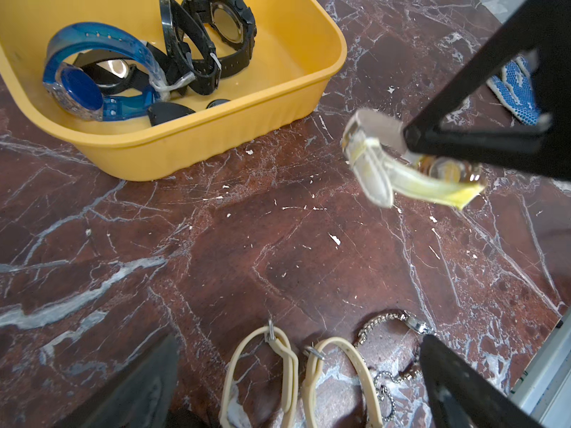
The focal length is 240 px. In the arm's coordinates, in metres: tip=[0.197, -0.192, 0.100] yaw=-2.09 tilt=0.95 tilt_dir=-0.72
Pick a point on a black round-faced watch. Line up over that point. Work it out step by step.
Black round-faced watch: pixel (229, 16)
Going straight down, the gripper lands at: (270, 343)
Offset right in the picture ~ -0.061 m
Offset up in the picture ~ 0.272 m
Picture right, in the arm's axes = (cos(yaw), sin(yaw)) = (cos(-2.09), sin(-2.09)) = (-0.496, -0.868)
Picture up, in the arm's axes = (-sin(yaw), cos(yaw)) = (0.868, -0.496)
Move = offset right * picture right + offset up * picture up = -0.061 * (-0.496, -0.868) + 0.272 * (0.868, -0.496) = (0.266, -0.082) m
New position = tip + move = (0.197, -0.192) + (0.266, -0.082) = (0.463, -0.274) m
Distance to move = sqrt(0.266**2 + (-0.082)**2) = 0.278 m
Lined up before the move (within 0.02 m)? 0.278 >= 0.02, so no
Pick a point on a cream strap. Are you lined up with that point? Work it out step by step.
Cream strap: pixel (314, 363)
Going straight down, the gripper lands at: (270, 343)
Offset right in the picture ~ 0.031 m
Offset up in the picture ~ -0.012 m
Picture right, in the arm's axes = (cos(yaw), sin(yaw)) = (cos(-2.09), sin(-2.09)) = (-0.496, -0.868)
Picture up, in the arm's axes = (-sin(yaw), cos(yaw)) = (0.868, -0.496)
Move = offset right * picture right + offset up * picture up = 0.031 * (-0.496, -0.868) + (-0.012) * (0.868, -0.496) = (-0.026, -0.021) m
New position = tip + move = (0.197, -0.192) + (-0.026, -0.021) = (0.171, -0.213) m
Distance to move = sqrt((-0.026)**2 + (-0.021)**2) = 0.033 m
Lined up (within 0.02 m)? 0.033 >= 0.02, so no
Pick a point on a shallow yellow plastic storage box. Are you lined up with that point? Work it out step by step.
Shallow yellow plastic storage box: pixel (274, 92)
Going straight down, the gripper lands at: (270, 343)
Offset right in the picture ~ -0.014 m
Offset up in the picture ~ 0.157 m
Picture right, in the arm's axes = (cos(yaw), sin(yaw)) = (cos(-2.09), sin(-2.09)) = (-0.496, -0.868)
Picture up, in the arm's axes = (-sin(yaw), cos(yaw)) = (0.868, -0.496)
Move = offset right * picture right + offset up * picture up = -0.014 * (-0.496, -0.868) + 0.157 * (0.868, -0.496) = (0.143, -0.066) m
New position = tip + move = (0.197, -0.192) + (0.143, -0.066) = (0.340, -0.258) m
Distance to move = sqrt(0.143**2 + (-0.066)**2) = 0.157 m
Lined up (within 0.02 m)? 0.157 >= 0.02, so no
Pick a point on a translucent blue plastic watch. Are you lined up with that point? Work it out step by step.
Translucent blue plastic watch: pixel (67, 82)
Going straight down, the gripper lands at: (270, 343)
Offset right in the picture ~ -0.162 m
Offset up in the picture ~ 0.161 m
Picture right, in the arm's axes = (cos(yaw), sin(yaw)) = (cos(-2.09), sin(-2.09)) = (-0.496, -0.868)
Picture up, in the arm's axes = (-sin(yaw), cos(yaw)) = (0.868, -0.496)
Move = offset right * picture right + offset up * picture up = -0.162 * (-0.496, -0.868) + 0.161 * (0.868, -0.496) = (0.220, 0.061) m
New position = tip + move = (0.197, -0.192) + (0.220, 0.061) = (0.417, -0.131) m
Distance to move = sqrt(0.220**2 + 0.061**2) = 0.228 m
Lined up (within 0.02 m)? 0.228 >= 0.02, so no
